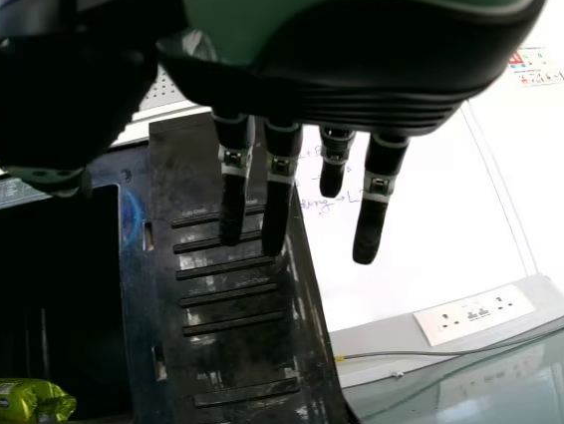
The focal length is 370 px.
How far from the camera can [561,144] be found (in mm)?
801

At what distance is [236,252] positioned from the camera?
23.6cm

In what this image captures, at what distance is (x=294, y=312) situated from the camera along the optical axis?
22.5 cm

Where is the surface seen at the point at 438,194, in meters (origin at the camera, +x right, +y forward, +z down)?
(0.361, 0.792, -0.039)

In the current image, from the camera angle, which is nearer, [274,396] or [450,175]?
[274,396]

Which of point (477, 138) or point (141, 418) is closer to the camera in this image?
point (141, 418)

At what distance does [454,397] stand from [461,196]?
0.449 meters

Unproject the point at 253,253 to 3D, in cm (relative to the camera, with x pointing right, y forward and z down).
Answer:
(-1.8, 23.6, 2.7)

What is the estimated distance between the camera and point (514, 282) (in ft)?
2.299

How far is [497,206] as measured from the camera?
766mm

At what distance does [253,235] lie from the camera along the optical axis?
0.239 metres

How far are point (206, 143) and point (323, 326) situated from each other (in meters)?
0.152

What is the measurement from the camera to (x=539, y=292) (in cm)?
67.1

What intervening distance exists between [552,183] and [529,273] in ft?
0.851

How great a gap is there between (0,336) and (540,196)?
1160 mm

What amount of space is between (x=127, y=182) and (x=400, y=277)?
0.612 metres

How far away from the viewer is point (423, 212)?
2.560 ft

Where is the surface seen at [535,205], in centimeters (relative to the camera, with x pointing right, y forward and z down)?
(61.7, 75.2, -1.1)

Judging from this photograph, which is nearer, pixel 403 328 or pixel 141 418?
pixel 141 418

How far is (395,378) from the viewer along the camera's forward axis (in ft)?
2.025

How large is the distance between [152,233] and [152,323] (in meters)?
0.065
